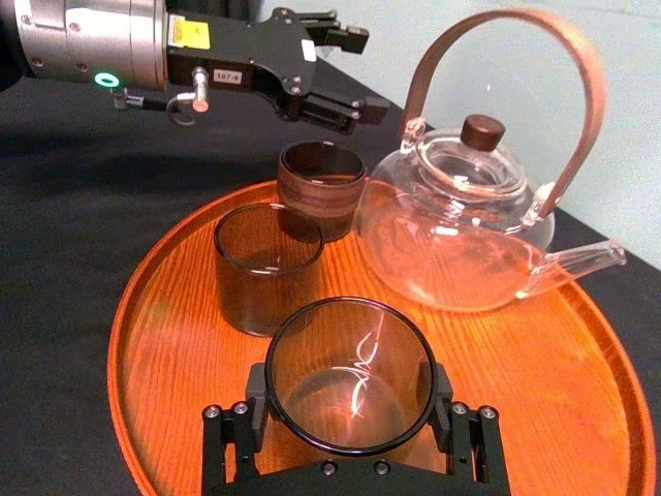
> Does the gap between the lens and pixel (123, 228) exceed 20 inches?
no
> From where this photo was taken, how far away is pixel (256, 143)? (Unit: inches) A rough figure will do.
~18 inches
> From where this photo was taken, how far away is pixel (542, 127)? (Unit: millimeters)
~453 millimeters
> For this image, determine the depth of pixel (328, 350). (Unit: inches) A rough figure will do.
~8 inches
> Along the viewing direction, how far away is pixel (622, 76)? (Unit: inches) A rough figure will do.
~15 inches
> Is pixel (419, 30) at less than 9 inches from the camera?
no
